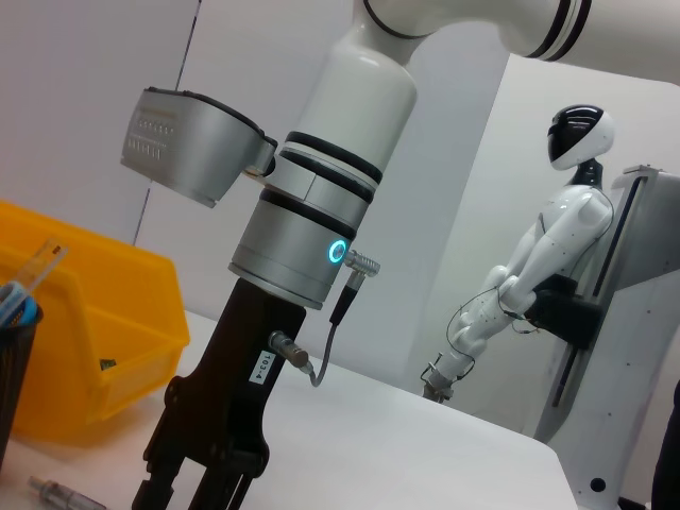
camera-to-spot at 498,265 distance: 2.594 meters
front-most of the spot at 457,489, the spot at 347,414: The spot at 457,489
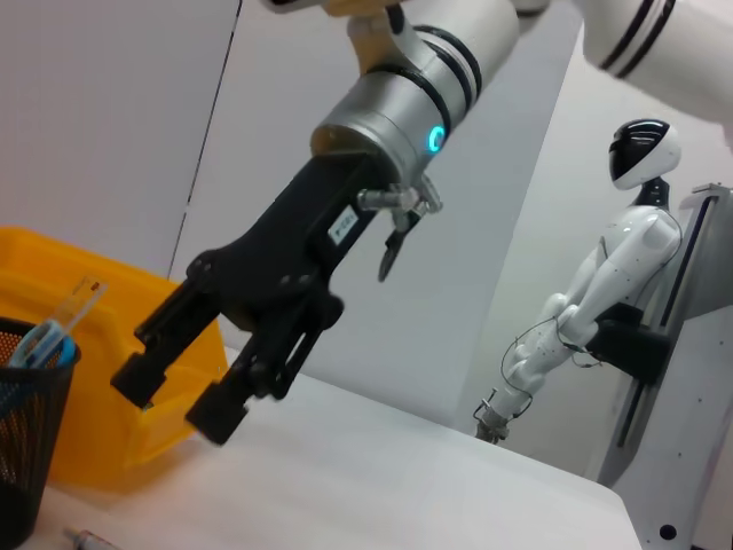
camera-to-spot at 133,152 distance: 0.759 meters
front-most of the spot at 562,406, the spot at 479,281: The spot at 479,281
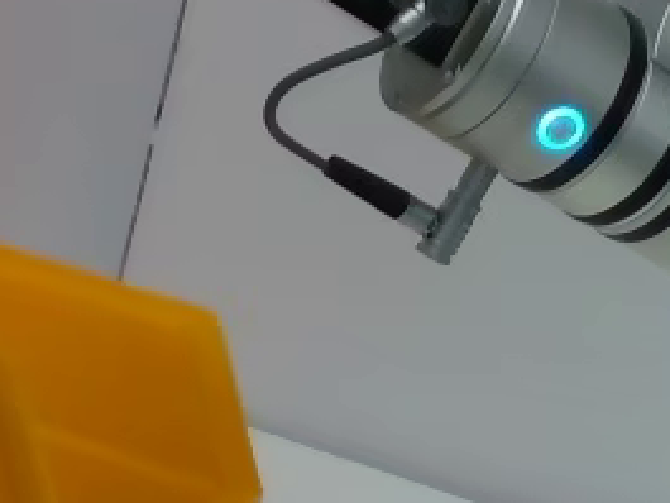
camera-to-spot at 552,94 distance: 0.442 meters
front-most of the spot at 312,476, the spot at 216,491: The spot at 216,491
